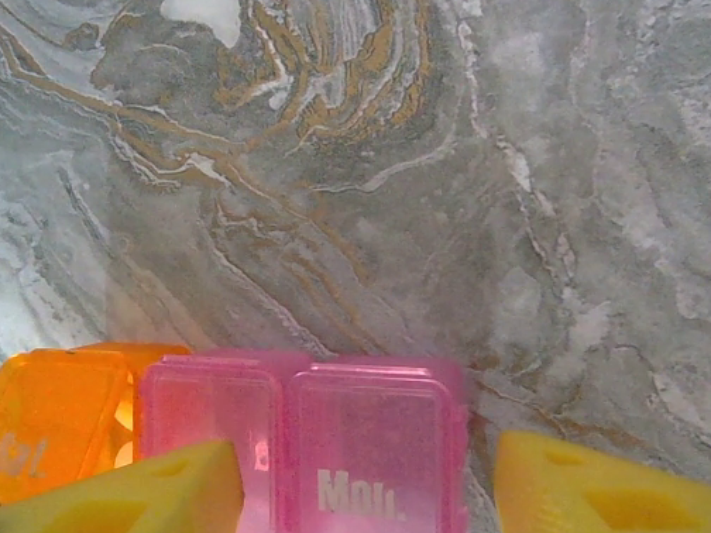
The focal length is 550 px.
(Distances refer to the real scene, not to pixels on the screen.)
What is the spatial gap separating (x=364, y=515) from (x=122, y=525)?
36 mm

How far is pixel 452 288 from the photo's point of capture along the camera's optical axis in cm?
10.7

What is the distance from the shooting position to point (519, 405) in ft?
0.34

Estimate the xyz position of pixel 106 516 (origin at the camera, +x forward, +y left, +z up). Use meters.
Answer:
(0.073, 0.033, -0.033)

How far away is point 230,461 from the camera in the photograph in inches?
3.51

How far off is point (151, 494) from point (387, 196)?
6.6 cm

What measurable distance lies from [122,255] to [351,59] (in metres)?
0.07

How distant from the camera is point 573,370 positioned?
3.98 inches

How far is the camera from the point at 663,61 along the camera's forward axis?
95 mm

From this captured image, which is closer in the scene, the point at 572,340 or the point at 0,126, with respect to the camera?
the point at 572,340

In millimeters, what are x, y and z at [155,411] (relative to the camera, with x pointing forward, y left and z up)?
(100, 36, -26)

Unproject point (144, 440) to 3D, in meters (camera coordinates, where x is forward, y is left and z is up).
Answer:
(0.101, 0.038, -0.032)

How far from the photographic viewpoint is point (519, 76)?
0.335 ft

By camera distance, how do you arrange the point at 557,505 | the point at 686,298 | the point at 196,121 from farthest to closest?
the point at 196,121 > the point at 686,298 > the point at 557,505

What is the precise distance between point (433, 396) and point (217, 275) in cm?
5.8

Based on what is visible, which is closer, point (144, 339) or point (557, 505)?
point (557, 505)

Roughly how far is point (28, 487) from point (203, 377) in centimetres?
3.5

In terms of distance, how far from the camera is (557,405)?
0.335 ft

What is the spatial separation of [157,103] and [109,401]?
0.216 ft

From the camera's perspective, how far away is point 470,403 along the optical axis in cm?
10.6

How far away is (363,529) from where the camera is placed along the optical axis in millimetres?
89

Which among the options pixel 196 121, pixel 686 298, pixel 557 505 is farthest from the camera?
pixel 196 121

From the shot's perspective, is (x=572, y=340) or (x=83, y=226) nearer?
(x=572, y=340)
